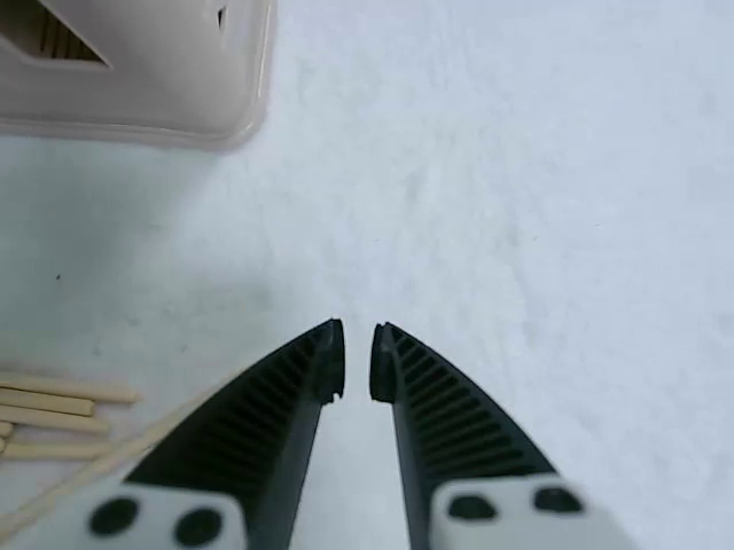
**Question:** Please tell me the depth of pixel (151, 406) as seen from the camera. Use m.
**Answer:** about 0.185 m

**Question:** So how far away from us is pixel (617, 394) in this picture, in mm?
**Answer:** about 182 mm

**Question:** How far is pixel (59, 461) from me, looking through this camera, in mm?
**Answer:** about 183 mm

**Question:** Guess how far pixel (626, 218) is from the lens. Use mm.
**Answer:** about 187 mm

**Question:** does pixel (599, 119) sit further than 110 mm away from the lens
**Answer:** yes

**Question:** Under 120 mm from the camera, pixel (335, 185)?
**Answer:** no

